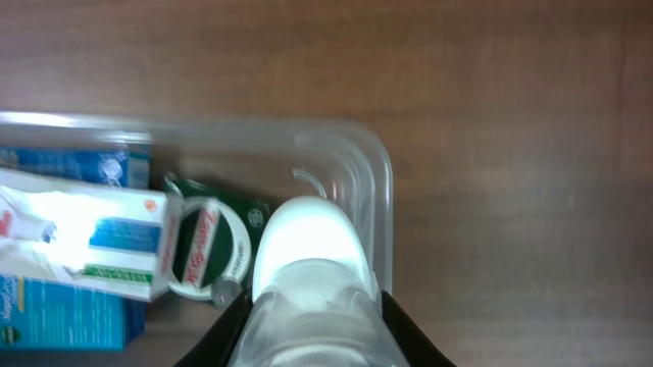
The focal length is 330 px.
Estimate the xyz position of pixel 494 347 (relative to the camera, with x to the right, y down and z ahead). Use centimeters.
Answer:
(11.5, 11.1, 22.0)

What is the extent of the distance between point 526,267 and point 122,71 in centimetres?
29.7

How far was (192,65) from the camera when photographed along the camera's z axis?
0.21m

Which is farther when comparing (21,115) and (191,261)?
(21,115)

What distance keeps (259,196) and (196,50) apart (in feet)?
0.34

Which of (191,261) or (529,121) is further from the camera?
(529,121)

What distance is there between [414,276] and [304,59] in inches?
6.33

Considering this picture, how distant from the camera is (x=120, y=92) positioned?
8.41 inches

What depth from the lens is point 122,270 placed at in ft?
0.51

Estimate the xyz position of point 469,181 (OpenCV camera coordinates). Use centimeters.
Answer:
(9.7, 0.0, 22.0)

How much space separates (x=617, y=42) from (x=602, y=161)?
0.267 ft

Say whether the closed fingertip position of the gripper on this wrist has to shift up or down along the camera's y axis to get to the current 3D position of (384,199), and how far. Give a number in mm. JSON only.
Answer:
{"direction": "up", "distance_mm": 24}

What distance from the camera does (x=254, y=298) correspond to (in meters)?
0.09

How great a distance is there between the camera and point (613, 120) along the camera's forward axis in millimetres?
222

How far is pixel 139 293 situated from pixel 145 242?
26mm

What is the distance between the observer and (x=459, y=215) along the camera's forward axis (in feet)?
0.72

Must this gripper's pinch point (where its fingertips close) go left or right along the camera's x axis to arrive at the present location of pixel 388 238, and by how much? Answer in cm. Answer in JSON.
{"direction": "right", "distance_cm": 4.3}

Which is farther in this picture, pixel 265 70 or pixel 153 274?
pixel 265 70

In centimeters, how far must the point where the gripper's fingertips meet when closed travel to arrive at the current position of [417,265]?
14.1

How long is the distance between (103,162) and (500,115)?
0.24m

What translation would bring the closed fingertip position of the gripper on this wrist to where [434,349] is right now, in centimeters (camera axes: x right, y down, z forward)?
(2.1, -0.4, -3.4)

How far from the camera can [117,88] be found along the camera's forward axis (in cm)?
21.4

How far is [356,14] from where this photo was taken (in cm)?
21.8

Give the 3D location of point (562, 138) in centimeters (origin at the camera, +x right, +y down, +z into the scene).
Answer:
(16.1, -3.0, 22.1)

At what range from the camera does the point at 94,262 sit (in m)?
0.15
